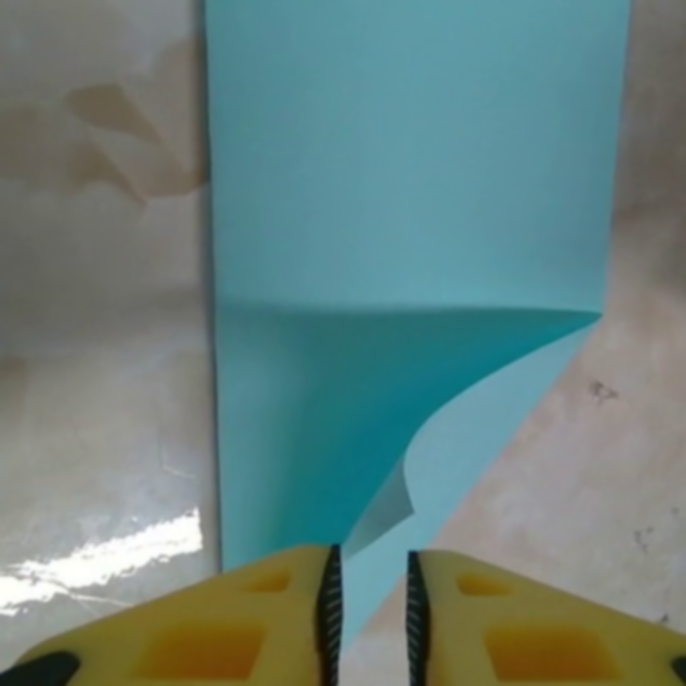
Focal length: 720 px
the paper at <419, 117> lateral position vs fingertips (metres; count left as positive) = -0.009
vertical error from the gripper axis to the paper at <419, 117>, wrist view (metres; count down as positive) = -0.044
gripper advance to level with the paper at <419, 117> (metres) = 0.086
